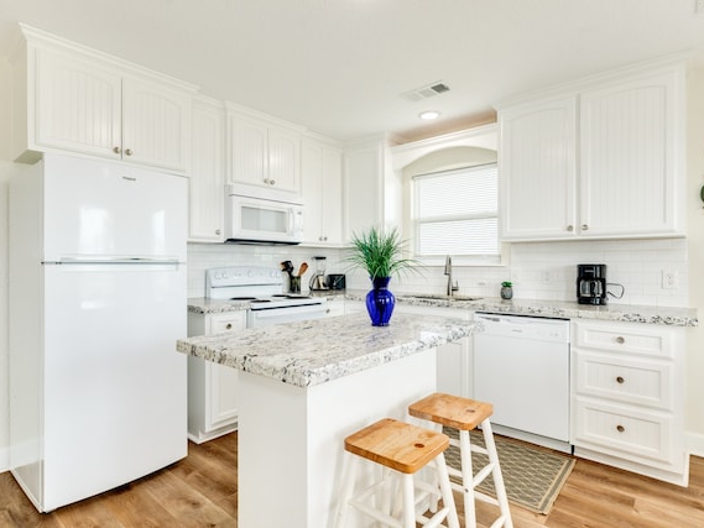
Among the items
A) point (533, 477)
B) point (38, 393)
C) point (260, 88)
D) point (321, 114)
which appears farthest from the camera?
point (321, 114)

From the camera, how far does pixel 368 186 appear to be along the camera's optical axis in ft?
13.1

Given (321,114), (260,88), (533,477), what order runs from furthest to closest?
(321,114), (260,88), (533,477)

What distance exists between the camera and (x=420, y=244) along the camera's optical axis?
4064mm

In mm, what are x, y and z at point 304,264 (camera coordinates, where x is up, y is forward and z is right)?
(0, 3963, -463)

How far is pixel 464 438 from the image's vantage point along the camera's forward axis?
1.57m

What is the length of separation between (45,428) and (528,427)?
9.10ft

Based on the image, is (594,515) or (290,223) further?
(290,223)

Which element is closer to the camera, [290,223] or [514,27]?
[514,27]

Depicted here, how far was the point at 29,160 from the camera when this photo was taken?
233cm

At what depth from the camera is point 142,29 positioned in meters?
2.11

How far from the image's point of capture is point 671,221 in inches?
97.2

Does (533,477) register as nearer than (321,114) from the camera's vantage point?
Yes

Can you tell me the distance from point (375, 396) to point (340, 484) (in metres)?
0.32

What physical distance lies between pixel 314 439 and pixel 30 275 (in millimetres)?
1799

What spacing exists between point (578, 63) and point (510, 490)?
2530 mm

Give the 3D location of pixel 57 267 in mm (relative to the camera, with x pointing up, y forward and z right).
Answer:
(-18, 1931, -1425)

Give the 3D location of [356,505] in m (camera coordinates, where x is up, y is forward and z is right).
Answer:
(-0.77, 1.29, 0.01)

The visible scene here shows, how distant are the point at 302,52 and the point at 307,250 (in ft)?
6.95

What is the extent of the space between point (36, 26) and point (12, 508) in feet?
8.03

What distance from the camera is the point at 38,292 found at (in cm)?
195

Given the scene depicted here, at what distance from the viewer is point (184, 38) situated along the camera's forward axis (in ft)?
7.24

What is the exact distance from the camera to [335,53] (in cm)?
239
